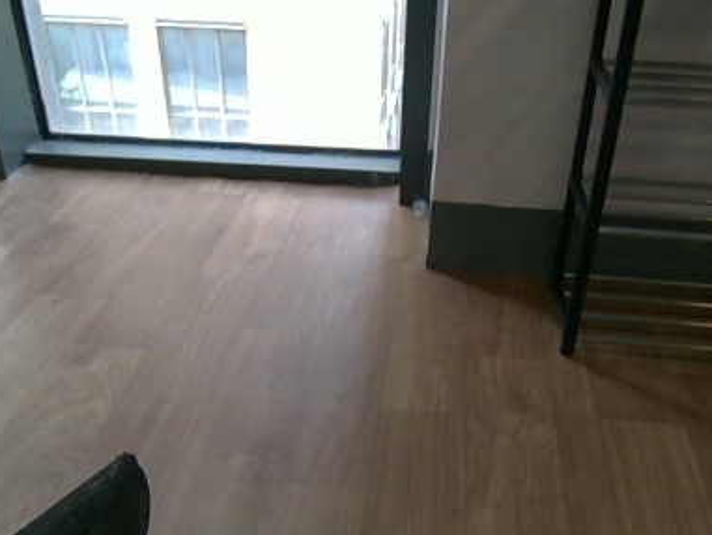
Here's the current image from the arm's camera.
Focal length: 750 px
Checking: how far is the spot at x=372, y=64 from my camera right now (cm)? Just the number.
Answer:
152.3
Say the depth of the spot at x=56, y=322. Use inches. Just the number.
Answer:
41.9
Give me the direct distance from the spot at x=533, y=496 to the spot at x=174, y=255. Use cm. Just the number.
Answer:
73.5
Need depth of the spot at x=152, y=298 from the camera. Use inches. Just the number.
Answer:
44.1
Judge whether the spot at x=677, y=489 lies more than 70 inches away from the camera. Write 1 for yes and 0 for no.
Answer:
0
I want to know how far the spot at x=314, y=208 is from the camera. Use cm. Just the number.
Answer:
140.6
